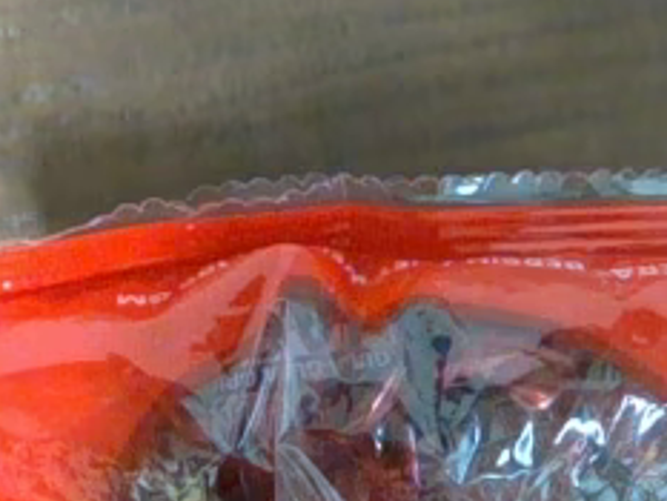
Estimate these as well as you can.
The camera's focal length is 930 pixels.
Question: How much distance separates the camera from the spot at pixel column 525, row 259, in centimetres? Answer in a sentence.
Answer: The estimated depth of the spot at pixel column 525, row 259 from the camera is 9.5 cm.

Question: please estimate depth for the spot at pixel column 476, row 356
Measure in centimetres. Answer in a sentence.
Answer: The range from the camera to the spot at pixel column 476, row 356 is 9.3 cm.

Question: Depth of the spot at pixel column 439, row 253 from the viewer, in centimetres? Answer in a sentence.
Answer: Seen from the camera, the spot at pixel column 439, row 253 lies at a depth of 9.5 cm.

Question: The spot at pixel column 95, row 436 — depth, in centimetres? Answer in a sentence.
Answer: The spot at pixel column 95, row 436 sits 9.4 cm from the camera.

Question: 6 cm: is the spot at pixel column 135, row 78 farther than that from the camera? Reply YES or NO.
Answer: YES

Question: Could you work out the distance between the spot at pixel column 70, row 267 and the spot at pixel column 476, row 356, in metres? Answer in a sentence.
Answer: The straight-line distance between the spot at pixel column 70, row 267 and the spot at pixel column 476, row 356 is 0.043 m.

